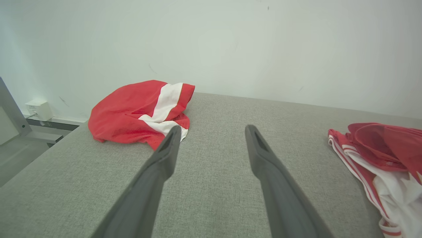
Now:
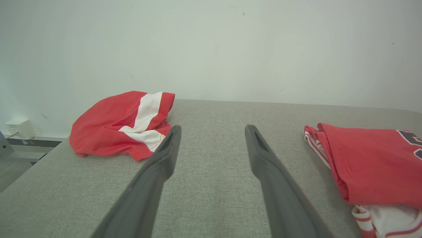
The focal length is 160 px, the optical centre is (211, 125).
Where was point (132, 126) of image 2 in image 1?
[151, 115]
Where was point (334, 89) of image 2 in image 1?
[357, 93]
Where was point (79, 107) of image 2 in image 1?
[96, 94]
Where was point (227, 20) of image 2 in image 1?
[251, 14]
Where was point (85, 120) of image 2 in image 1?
[105, 106]
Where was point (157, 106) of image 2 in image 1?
[176, 97]
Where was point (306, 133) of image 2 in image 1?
[331, 136]
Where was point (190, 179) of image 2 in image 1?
[208, 174]
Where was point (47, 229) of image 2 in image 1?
[64, 212]
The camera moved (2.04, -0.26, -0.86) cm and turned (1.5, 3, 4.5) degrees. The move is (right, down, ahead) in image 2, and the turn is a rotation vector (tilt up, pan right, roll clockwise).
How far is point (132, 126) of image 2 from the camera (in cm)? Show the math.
In image 1: (151, 115)
Lens distortion: small
Without the rotation = (151, 115) rotated by (-1.5, -3, -4.5) degrees = (141, 124)
Disparity in x = 141 - 132 = 9 px, too small to triangulate
Depth by eye ~ 29.5 cm
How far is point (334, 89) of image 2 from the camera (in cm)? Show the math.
In image 1: (357, 93)
Lens distortion: too large to triangulate
Depth by eye ~ 62.5 cm
